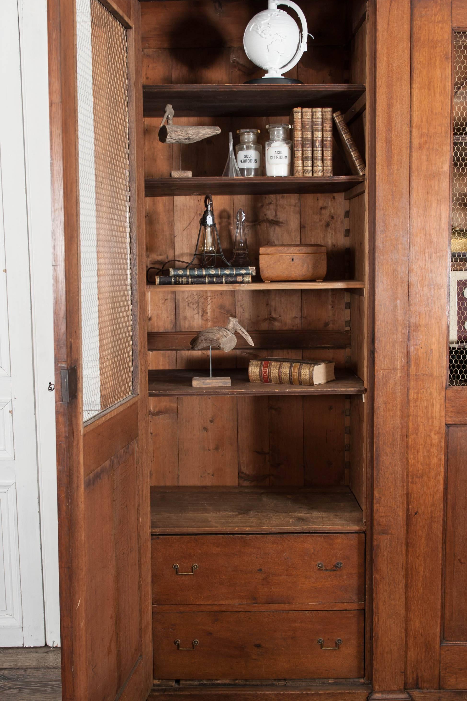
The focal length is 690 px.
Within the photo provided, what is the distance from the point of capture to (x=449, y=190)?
2125 mm

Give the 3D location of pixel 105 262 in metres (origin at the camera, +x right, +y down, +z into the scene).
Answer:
(-0.35, -0.24, 1.85)

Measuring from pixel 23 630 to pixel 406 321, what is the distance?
196 centimetres

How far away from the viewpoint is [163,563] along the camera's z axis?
7.36 ft

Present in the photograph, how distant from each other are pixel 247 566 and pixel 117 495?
1.92ft

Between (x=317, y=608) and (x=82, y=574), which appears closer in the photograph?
(x=82, y=574)

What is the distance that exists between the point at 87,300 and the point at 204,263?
2.67 feet

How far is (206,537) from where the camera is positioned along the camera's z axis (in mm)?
2235

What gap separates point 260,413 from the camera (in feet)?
8.67

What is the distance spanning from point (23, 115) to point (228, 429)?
1434 mm

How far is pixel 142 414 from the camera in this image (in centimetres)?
214

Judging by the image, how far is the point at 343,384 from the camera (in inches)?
90.6

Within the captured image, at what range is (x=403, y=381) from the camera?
217 centimetres

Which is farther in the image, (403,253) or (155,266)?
(155,266)

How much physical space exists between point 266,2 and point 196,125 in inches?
20.1

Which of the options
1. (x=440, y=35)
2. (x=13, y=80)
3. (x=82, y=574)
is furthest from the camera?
(x=13, y=80)

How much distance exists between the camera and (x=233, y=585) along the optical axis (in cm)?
225

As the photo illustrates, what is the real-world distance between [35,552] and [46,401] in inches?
24.4

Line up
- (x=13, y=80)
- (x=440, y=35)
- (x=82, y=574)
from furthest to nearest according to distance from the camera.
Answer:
(x=13, y=80) > (x=440, y=35) > (x=82, y=574)

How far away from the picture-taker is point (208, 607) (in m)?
2.25

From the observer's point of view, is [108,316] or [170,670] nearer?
[108,316]

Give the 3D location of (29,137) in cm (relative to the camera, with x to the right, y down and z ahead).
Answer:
(-78, -82, 260)

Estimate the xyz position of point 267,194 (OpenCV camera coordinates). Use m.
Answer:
(0.13, -0.59, 2.59)
